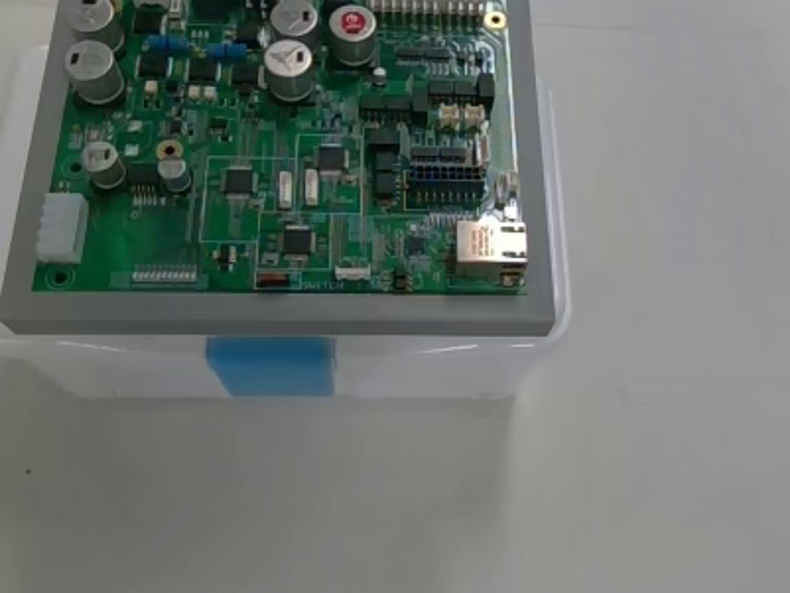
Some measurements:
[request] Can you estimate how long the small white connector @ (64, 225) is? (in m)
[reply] 0.025
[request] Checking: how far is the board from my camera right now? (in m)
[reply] 0.294
